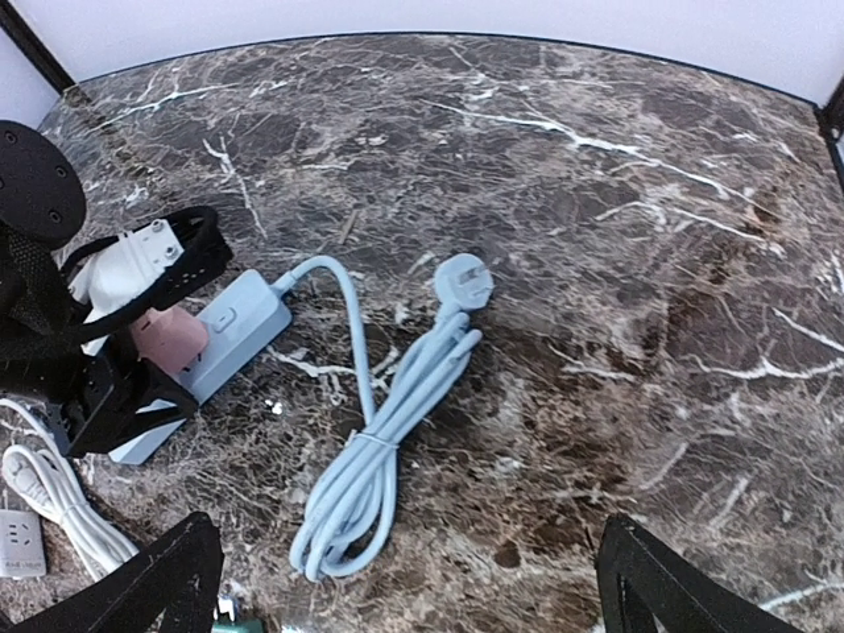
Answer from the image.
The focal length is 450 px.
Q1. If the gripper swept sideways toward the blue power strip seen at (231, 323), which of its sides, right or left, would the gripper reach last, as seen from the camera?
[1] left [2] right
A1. [1] left

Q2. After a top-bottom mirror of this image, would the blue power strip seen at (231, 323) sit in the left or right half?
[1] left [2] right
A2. [1] left

